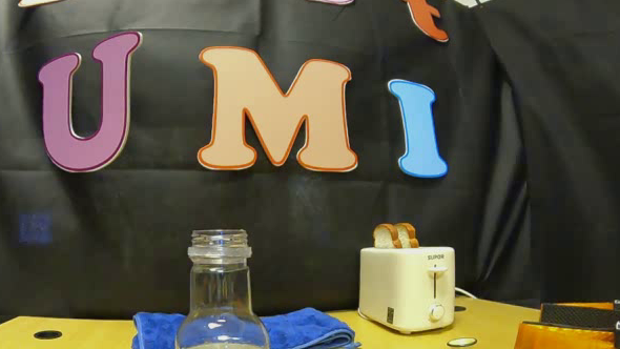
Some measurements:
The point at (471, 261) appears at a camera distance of 29.9 in.
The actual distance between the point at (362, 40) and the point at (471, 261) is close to 27.1 in.
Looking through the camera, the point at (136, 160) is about 23.3 in away.
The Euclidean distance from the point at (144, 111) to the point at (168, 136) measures 3.2 in.
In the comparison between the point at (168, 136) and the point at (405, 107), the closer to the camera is the point at (168, 136).
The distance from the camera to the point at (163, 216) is 23.1 in.
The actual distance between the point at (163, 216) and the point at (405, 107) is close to 24.7 in.
